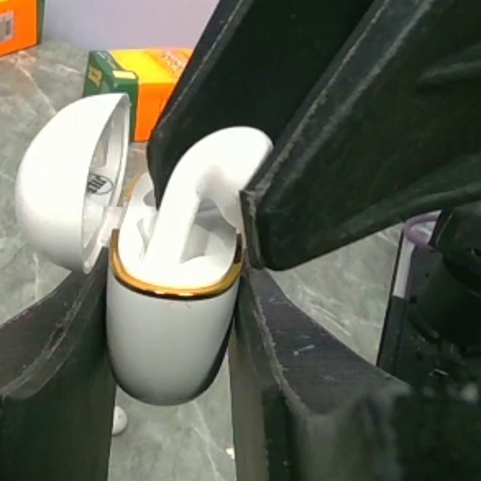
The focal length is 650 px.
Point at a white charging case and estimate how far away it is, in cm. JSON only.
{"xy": [168, 327], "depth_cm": 11.0}
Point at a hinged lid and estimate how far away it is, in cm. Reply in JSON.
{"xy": [73, 164], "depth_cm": 11.3}
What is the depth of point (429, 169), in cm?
10.8
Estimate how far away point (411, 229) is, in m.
0.62
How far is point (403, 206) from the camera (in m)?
0.10
